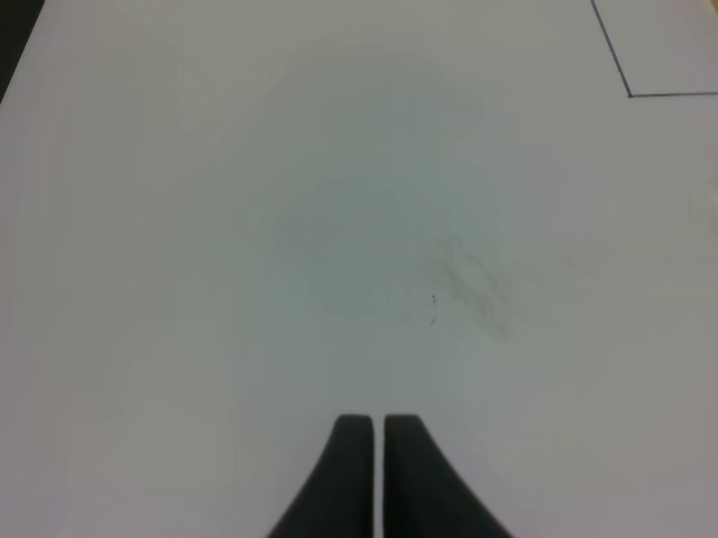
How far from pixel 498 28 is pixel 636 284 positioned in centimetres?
25.3

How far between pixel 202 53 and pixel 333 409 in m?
0.316

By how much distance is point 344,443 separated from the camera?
107 millimetres

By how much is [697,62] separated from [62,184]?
1.567ft

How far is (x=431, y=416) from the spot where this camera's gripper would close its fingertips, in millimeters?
254

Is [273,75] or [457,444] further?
[273,75]

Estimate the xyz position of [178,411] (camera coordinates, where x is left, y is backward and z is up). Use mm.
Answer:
(101, -369, -75)

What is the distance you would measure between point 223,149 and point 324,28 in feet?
0.492

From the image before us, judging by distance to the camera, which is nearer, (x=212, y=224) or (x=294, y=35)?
(x=212, y=224)

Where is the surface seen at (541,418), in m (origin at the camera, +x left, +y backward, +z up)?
(-0.096, -0.372, -0.079)

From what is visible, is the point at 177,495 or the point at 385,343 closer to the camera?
the point at 177,495

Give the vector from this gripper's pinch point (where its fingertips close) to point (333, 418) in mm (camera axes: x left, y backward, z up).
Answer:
(20, -246, -49)

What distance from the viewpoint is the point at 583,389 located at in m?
0.382

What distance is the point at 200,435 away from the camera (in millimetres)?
362

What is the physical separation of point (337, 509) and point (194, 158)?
41.9 cm

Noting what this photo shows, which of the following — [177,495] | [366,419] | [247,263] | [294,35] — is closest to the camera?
[366,419]

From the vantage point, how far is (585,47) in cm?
54.3

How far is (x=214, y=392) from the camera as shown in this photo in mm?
376

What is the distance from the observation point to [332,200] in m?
0.455

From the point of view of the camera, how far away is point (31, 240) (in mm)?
432

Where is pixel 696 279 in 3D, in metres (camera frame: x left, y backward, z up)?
(-0.204, -0.423, -0.004)

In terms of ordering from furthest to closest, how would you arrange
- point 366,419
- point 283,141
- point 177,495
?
point 283,141
point 177,495
point 366,419

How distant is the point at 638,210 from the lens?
1.485 feet

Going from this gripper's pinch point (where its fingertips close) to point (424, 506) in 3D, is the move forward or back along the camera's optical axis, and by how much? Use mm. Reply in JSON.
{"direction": "back", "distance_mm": 37}

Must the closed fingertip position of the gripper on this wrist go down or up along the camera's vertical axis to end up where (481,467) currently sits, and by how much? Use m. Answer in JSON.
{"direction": "down", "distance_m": 0.071}

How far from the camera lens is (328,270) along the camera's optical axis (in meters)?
0.424

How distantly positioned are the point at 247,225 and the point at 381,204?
90 mm
